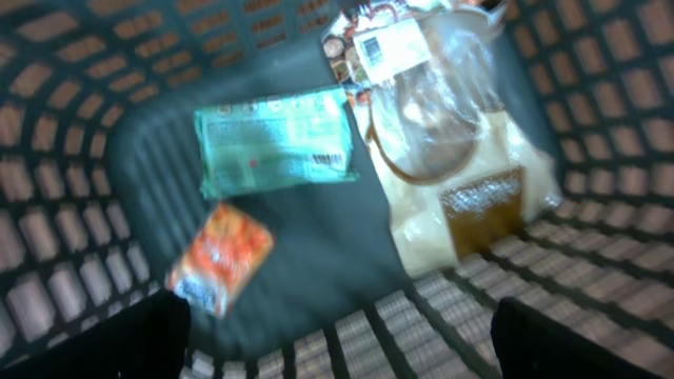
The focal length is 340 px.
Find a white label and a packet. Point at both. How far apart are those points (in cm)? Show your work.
White label: pixel (392, 47), depth ≈ 26.8 cm
Packet: pixel (218, 263), depth ≈ 25.9 cm
Offset across the image ≈ 21.4 cm
Depth offset = 26.8 − 25.9 = 0.9 cm
Distance = √(offset across the image² + depth offset²) = √(21.4² + 0.9²) = 21.4 cm
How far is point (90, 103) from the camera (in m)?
0.229
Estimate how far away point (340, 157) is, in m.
0.280
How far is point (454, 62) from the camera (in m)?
0.271
